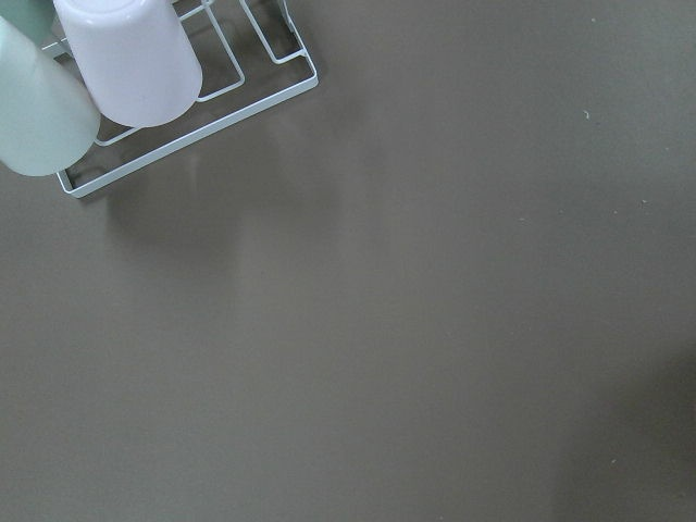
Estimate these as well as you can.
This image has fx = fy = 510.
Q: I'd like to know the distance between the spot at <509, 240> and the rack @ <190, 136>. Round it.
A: around 27 cm
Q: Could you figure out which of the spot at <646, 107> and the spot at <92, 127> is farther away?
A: the spot at <646, 107>
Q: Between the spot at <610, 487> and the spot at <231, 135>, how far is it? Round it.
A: around 41 cm
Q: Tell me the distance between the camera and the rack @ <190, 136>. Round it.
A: around 42 cm
